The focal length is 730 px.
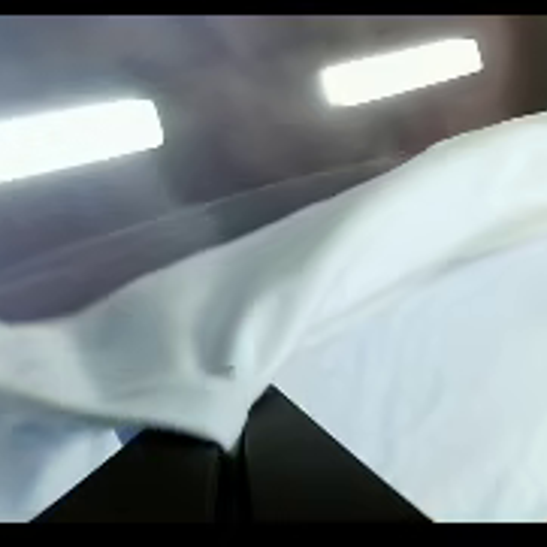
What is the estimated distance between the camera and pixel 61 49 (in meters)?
0.332

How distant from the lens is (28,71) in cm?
32.1

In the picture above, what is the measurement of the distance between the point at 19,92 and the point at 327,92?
0.633 ft

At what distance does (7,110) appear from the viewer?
0.315 m

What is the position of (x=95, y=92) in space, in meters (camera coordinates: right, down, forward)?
(-0.085, -0.087, 0.344)

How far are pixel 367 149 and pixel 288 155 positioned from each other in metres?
0.065

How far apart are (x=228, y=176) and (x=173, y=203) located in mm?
38

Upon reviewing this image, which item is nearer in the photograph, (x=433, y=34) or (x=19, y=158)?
(x=19, y=158)

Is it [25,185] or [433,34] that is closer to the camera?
[25,185]

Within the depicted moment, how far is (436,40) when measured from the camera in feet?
1.669

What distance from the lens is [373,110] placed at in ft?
1.521

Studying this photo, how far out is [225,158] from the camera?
15.32 inches

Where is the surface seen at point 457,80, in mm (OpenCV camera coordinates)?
(129, -136, 519)

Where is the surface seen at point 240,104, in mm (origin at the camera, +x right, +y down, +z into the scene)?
(-18, -93, 399)

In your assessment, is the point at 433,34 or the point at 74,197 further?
the point at 433,34

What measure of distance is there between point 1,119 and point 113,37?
7.3 cm

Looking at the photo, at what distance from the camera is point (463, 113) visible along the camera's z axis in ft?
1.708

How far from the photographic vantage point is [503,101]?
55.0 centimetres

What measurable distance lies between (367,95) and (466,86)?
10.3cm

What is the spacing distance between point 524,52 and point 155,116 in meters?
0.339

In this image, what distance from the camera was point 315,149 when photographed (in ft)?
1.412
